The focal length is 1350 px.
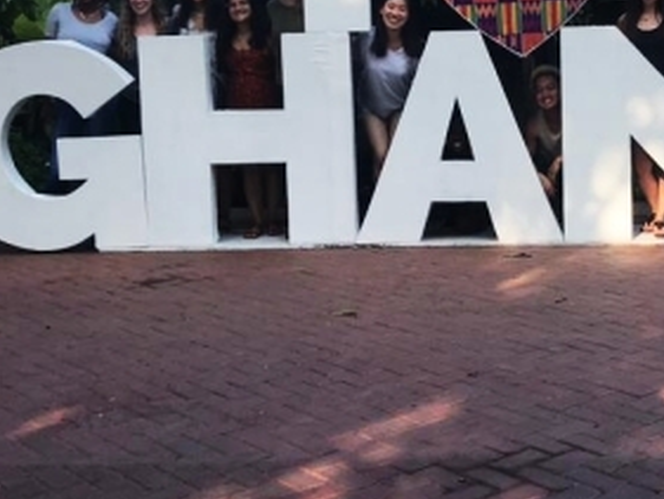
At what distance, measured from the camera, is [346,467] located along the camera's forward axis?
459cm

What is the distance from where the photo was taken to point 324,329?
6486mm

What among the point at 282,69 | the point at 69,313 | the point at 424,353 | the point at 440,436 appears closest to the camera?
the point at 440,436

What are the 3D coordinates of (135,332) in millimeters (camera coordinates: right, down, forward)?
(-932, 390, 6649)

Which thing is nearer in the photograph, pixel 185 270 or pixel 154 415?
pixel 154 415

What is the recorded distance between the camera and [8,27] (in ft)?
35.5

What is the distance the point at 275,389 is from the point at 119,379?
28.0 inches

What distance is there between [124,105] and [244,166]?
96 cm

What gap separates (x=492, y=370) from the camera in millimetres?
5638

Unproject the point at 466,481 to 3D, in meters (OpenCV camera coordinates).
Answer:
(0.44, 0.74, 4.39)

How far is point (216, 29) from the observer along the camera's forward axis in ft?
29.1

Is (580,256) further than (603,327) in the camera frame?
Yes

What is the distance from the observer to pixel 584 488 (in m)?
4.26

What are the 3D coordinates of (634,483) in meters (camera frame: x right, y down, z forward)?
(0.96, 0.74, 4.27)

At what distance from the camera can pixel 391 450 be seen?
4.73m

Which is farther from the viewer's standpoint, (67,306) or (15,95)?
(15,95)

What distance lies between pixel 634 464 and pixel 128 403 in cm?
207

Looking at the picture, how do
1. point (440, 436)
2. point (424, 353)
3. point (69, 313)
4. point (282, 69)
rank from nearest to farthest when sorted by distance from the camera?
point (440, 436) < point (424, 353) < point (69, 313) < point (282, 69)

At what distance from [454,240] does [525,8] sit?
5.06 feet

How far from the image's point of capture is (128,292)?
7.59 metres

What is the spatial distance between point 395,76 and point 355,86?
0.27m

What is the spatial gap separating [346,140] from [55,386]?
10.5ft

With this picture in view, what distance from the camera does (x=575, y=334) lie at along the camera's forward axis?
6143 millimetres
